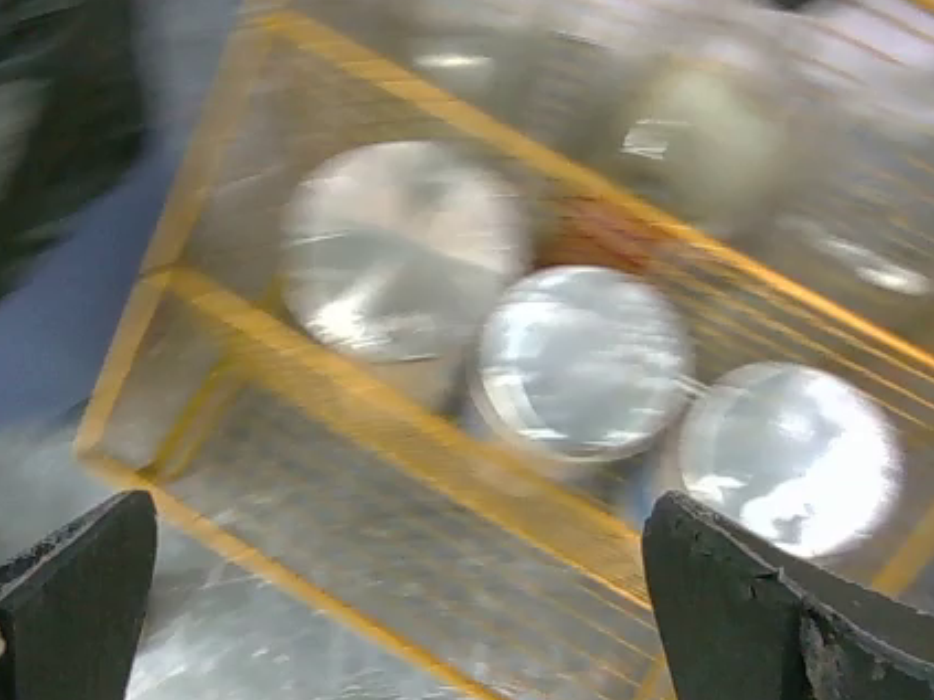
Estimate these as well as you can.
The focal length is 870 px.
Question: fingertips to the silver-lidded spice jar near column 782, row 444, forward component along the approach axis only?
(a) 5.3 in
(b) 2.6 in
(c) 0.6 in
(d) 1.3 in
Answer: b

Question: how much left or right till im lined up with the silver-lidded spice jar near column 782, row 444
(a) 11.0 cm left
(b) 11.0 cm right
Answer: b

